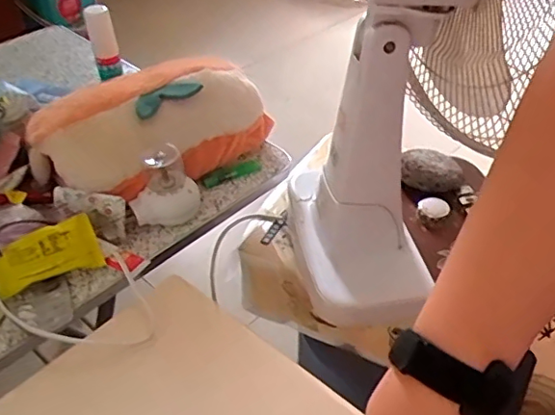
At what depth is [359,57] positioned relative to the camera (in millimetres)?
519

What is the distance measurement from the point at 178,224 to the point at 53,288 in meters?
0.142

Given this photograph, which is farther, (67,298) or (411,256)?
(411,256)

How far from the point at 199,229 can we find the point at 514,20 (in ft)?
1.292

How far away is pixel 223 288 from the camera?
0.769m

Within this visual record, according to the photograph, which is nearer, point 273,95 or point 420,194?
point 420,194

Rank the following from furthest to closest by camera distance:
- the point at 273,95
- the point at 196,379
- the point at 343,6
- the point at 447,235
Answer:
the point at 343,6 → the point at 273,95 → the point at 447,235 → the point at 196,379

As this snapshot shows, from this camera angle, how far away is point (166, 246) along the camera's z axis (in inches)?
23.73

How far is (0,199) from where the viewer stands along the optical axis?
61.3 cm

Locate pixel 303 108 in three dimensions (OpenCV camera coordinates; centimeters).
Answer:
(9.5, -35.0, 194.3)

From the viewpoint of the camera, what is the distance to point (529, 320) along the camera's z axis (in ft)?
0.949

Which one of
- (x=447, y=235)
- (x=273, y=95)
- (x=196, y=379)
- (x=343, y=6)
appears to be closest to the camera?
(x=196, y=379)

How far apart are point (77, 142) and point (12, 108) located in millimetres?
114

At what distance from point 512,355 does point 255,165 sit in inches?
17.26

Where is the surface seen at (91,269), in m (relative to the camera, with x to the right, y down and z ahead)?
(-0.191, 0.064, 0.570)

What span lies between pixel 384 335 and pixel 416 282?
3.84 inches

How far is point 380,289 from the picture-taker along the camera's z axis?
610 mm

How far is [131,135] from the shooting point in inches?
23.95

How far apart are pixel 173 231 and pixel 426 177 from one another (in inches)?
12.78

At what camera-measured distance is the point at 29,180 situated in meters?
0.646

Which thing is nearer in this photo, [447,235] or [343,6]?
[447,235]

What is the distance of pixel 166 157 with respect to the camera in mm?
578

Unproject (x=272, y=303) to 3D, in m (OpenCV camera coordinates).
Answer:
(-0.007, 0.128, 0.725)
